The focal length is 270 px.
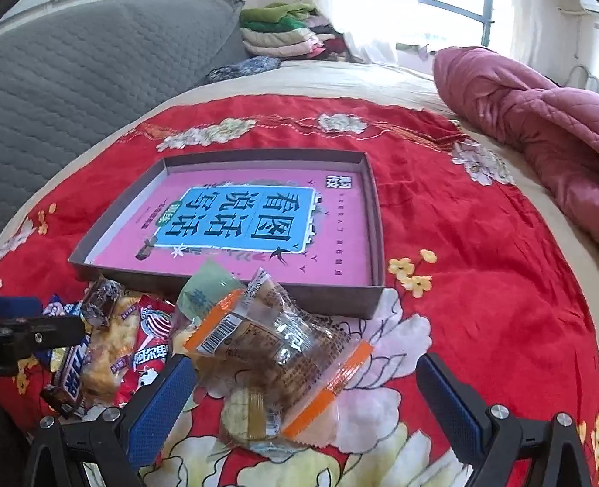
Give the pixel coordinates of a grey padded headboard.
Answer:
(70, 68)

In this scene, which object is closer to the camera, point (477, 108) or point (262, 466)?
point (262, 466)

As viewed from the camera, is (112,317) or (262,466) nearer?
(262,466)

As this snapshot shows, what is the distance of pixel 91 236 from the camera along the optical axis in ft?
0.784

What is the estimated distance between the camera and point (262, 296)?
14.7 cm

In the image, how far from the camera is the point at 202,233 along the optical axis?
0.857 feet

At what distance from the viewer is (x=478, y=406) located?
0.059 meters

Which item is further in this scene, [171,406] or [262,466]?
[262,466]

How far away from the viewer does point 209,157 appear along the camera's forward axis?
14.22 inches

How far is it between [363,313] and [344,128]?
38.4 centimetres

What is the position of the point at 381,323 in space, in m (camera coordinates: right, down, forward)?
(0.059, 0.057, 0.180)

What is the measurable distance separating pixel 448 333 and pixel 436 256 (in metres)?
0.090

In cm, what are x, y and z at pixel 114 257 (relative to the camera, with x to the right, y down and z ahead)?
(-20.2, 0.8, 24.2)

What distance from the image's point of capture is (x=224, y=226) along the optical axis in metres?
0.267

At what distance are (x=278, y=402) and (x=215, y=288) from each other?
0.087 metres

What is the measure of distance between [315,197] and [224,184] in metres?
0.123

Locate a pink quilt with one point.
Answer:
[572, 138]

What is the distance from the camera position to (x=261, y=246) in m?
0.245

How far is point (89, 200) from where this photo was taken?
1.085 ft

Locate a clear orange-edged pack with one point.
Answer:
[275, 344]
